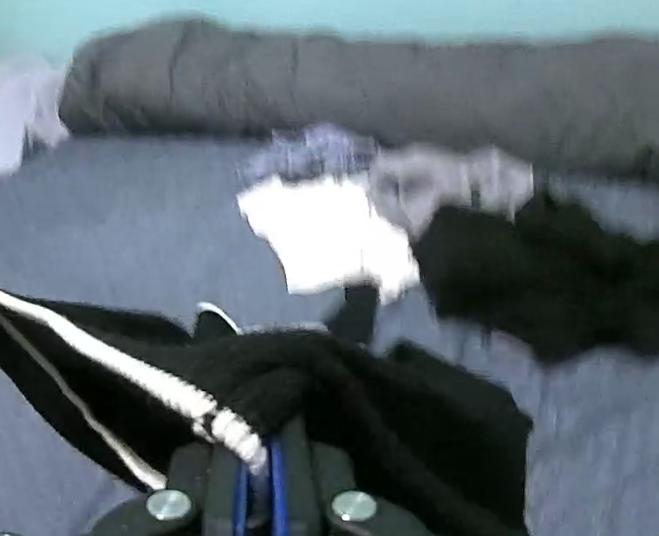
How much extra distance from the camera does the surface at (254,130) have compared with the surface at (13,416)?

Around 54.8 centimeters.

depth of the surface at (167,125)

Around 118.0 centimeters.

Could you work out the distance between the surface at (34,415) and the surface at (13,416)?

Around 3.2 centimeters.

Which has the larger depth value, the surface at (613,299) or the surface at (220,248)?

The surface at (220,248).

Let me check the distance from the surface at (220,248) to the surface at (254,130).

Around 38.2 centimeters.

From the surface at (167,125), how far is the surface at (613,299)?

Around 100.8 centimeters.

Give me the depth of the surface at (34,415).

Around 58.0 centimeters.

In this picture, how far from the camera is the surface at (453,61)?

Around 102.6 centimeters.

